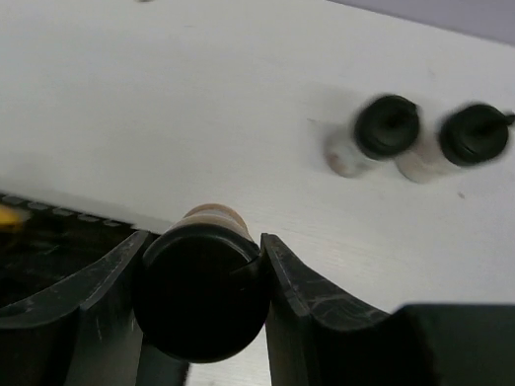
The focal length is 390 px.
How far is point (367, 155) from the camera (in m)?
0.392
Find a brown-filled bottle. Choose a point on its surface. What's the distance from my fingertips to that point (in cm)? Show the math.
Where the fingertips would meet: pixel (206, 240), depth ≈ 14.9 cm
Brown-filled bottle: pixel (197, 300), depth ≈ 11.2 cm
Forward = object depth - fingertip depth = 11.2 - 14.9 = -3.7 cm
Right of the fingertips ≈ -0.1 cm
Down from the fingertips ≈ 1.3 cm
Straight-line distance = √(forward² + right² + down²) = √((-3.7)² + (-0.1)² + 1.3²) = 3.9 cm
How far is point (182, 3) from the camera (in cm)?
49.7
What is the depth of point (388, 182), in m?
0.478
